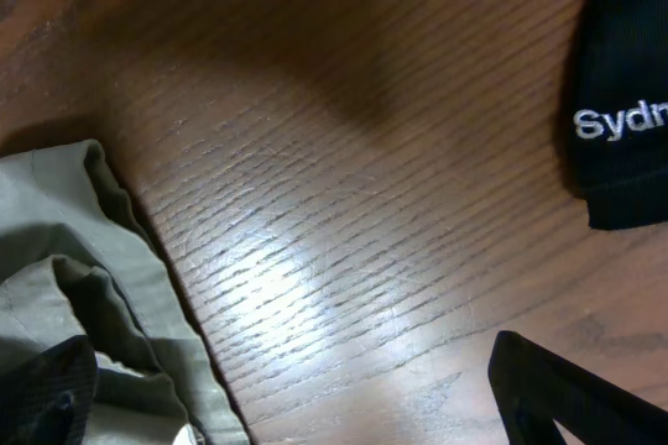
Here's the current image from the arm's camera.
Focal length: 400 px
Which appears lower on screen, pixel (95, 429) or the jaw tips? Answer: Pixel (95, 429)
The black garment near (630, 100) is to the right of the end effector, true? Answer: Yes
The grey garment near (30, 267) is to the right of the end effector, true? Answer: No
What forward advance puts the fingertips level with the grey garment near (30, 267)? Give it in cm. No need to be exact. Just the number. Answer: 4
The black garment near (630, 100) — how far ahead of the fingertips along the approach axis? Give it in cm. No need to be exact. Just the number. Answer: 5
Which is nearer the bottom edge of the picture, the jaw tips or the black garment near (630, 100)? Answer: The jaw tips
